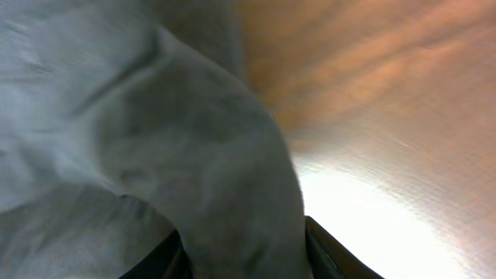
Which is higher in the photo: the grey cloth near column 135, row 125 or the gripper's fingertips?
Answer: The grey cloth near column 135, row 125
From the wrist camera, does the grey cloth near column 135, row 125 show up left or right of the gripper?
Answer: Left
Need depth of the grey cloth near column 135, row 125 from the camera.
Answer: About 0.144 m
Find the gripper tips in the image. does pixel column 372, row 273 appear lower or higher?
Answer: Lower
